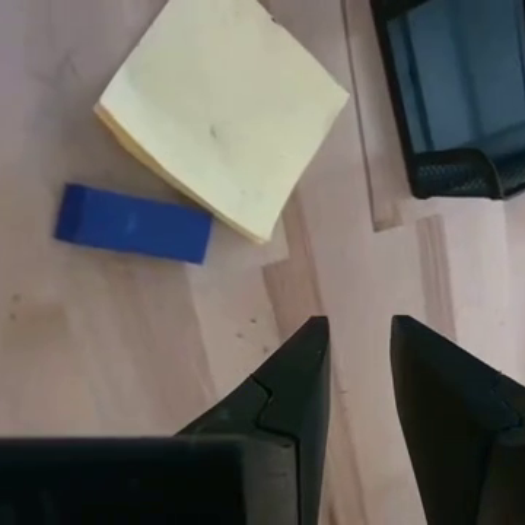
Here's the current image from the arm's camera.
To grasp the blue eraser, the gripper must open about 1.9cm.
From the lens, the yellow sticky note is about 17.7cm away.
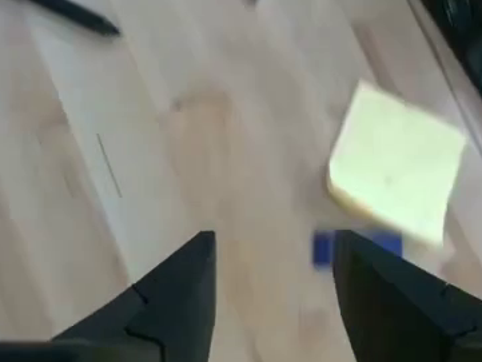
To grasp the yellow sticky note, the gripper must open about 7.6cm.
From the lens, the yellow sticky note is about 25.9cm away.
